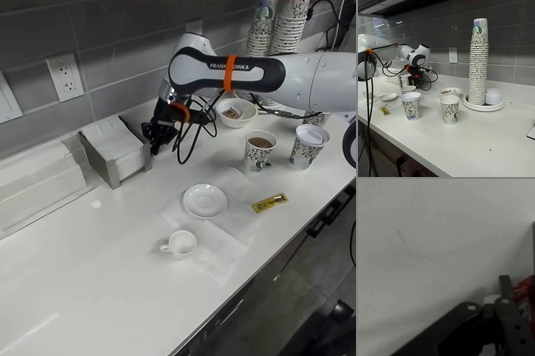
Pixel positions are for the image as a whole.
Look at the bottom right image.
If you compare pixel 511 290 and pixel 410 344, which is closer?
pixel 410 344

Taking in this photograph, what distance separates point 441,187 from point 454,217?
0.02 m

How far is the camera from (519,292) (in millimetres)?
172

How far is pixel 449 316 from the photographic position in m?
0.12

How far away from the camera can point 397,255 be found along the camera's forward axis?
14.9 cm

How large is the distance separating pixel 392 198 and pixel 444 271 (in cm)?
5.7

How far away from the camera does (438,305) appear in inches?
6.69

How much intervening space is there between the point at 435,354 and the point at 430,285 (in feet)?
0.24

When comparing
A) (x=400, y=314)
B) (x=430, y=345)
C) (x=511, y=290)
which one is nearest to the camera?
(x=430, y=345)

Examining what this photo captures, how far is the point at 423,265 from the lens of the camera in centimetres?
15.7

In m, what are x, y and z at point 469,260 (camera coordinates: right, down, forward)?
(0.016, -0.005, 0.167)

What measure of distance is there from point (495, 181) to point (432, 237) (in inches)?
2.23

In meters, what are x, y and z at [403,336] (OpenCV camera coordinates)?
(-0.029, 0.047, 0.168)

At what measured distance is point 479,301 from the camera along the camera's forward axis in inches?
7.14

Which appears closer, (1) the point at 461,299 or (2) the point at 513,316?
(2) the point at 513,316

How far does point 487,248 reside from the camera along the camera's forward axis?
169 millimetres

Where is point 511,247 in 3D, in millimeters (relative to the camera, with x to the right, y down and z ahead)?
(50, -15, 176)

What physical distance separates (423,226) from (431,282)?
0.127 ft

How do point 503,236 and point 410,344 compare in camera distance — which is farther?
point 503,236

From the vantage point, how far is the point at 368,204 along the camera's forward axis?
5.32 inches

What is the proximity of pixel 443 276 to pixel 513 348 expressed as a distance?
3.47 inches

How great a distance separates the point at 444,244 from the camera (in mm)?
157

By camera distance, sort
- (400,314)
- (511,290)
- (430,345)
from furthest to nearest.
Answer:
(400,314), (511,290), (430,345)
